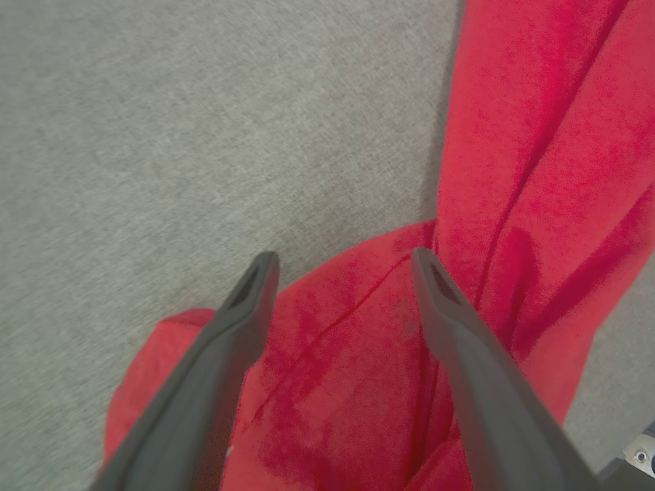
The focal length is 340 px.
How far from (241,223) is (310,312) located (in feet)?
0.163

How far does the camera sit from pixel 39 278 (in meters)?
0.150

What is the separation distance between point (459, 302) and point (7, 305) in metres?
0.183

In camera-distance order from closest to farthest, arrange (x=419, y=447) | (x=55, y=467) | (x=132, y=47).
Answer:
(x=419, y=447) < (x=55, y=467) < (x=132, y=47)

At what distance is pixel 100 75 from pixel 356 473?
20.6 centimetres

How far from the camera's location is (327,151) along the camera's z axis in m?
0.148

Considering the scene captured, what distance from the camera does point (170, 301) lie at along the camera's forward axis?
0.145 m

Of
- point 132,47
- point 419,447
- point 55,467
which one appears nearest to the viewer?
point 419,447

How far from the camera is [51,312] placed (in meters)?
0.148

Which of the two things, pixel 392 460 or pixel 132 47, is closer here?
pixel 392 460

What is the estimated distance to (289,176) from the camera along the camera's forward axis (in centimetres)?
14.8

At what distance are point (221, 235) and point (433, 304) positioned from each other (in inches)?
3.87

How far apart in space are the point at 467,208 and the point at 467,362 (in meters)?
0.070

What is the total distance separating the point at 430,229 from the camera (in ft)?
0.426

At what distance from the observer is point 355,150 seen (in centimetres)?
14.8

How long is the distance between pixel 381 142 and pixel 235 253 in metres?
0.080

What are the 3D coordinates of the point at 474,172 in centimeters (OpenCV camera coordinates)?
(5.6, -2.8, 12.2)

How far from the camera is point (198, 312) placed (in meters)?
0.141

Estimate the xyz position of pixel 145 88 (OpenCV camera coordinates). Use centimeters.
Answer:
(-8.4, -7.3, 15.9)

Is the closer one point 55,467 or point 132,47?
point 55,467

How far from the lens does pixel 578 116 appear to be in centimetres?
11.1

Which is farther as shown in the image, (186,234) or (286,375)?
(186,234)

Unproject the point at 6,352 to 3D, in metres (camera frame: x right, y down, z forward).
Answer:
(-0.135, 0.045, 0.148)
